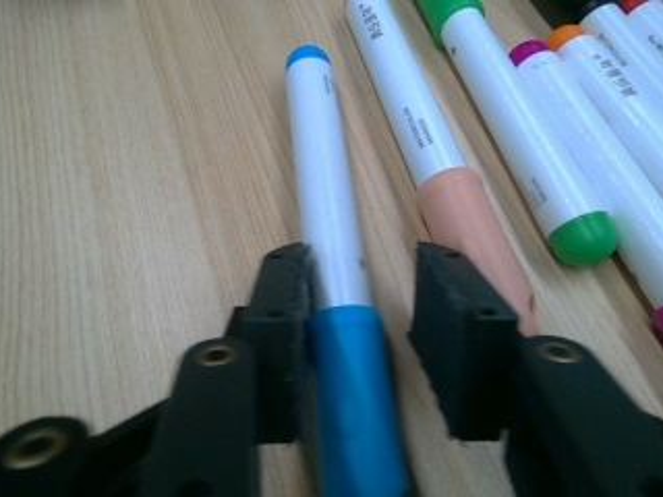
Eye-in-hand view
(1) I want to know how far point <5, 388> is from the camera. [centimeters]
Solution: Close to 10.3 cm.
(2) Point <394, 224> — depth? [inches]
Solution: Somewhere near 4.9 in.
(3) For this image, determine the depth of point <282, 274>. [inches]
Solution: 3.2 in or so.
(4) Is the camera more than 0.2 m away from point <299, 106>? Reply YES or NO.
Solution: NO
